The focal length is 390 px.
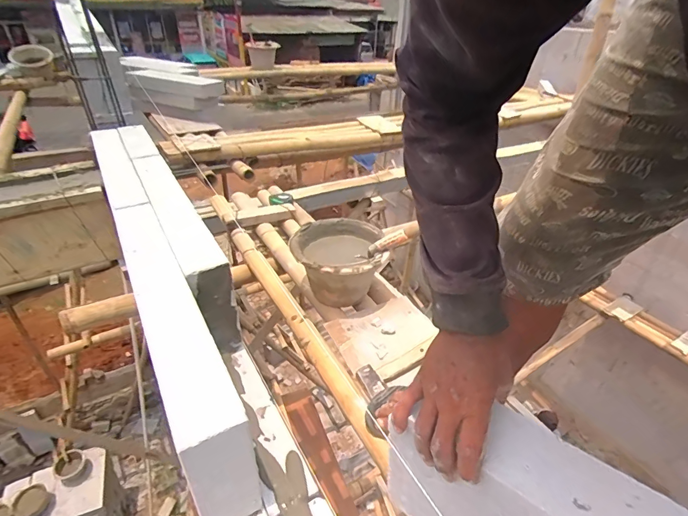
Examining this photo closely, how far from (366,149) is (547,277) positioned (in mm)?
1935

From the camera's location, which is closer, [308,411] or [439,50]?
[439,50]

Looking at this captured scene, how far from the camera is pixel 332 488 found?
2.065 meters

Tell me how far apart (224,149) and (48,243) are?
0.802 metres

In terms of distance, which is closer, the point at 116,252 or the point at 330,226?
the point at 330,226

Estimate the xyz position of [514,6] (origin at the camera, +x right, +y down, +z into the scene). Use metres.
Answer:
(0.097, -0.143, 0.222)

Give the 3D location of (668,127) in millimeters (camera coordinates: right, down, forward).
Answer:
(302, -122, 365)

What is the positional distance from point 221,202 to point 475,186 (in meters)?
1.470

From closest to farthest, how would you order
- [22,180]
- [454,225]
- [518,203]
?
[454,225]
[518,203]
[22,180]

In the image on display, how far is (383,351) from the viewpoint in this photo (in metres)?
0.899

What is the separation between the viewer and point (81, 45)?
1413 mm

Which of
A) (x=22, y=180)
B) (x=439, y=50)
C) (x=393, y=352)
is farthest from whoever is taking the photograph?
(x=22, y=180)

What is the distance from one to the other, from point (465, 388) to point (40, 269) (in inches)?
59.16

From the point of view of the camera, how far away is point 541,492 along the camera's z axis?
1.058 ft

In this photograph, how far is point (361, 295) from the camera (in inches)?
40.97

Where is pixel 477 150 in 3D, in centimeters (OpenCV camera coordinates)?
(11.5, -9.2, 33.6)

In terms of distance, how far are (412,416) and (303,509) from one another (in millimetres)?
254

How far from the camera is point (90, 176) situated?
4.401 ft

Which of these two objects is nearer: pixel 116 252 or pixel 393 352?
pixel 393 352

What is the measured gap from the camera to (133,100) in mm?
2206

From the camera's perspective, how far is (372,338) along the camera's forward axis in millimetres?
935

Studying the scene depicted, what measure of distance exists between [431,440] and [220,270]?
1.456 ft

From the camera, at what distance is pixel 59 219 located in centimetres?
129.1
